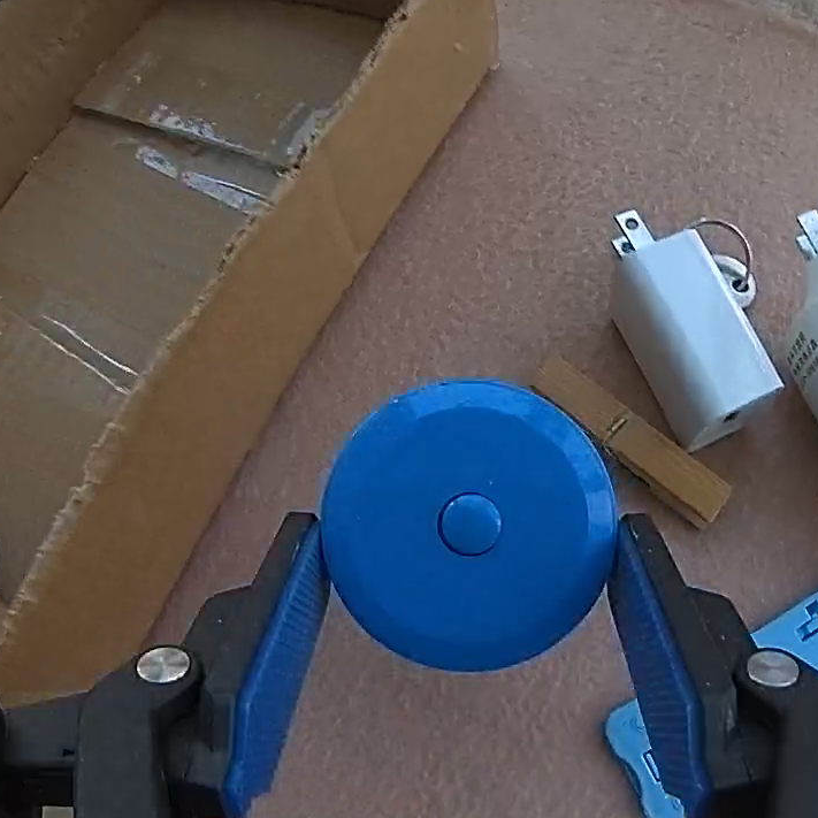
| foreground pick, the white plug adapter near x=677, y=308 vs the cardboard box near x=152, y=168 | The white plug adapter |
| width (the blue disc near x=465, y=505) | 4.7 centimeters |
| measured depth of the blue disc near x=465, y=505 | 10.9 centimeters |
